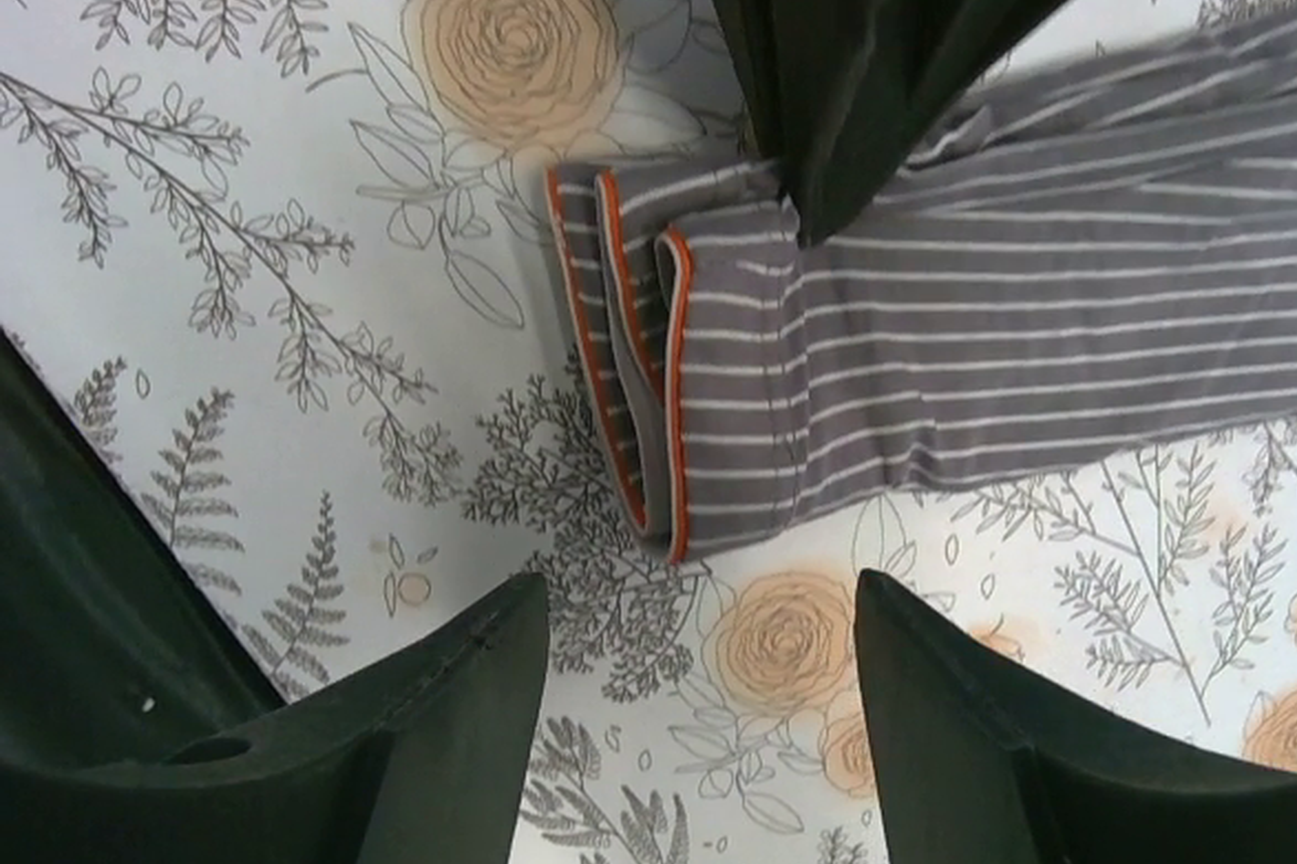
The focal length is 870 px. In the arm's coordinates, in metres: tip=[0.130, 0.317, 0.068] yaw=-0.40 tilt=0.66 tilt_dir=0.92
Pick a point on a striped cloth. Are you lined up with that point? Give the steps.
Striped cloth: pixel (1141, 248)
Spot straight below the gripper: (678, 548)
Error right in the picture ≈ 0.109 m
Error up in the picture ≈ 0.059 m
Picture right, in the arm's axes = (cos(yaw), sin(yaw)) = (cos(-0.40), sin(-0.40)) = (0.921, -0.389)
Picture up, in the arm's axes = (-sin(yaw), cos(yaw)) = (0.389, 0.921)
Move = error right × picture right + error up × picture up = 0.109 × (0.921, -0.389) + 0.059 × (0.389, 0.921) = (0.123, 0.012) m
New position = tip + move = (0.130, 0.317) + (0.123, 0.012) = (0.253, 0.329) m
Length of the move = √(0.123² + 0.012²) = 0.124 m
Lined up (within 0.02 m)? 0.124 ≥ 0.02, so no
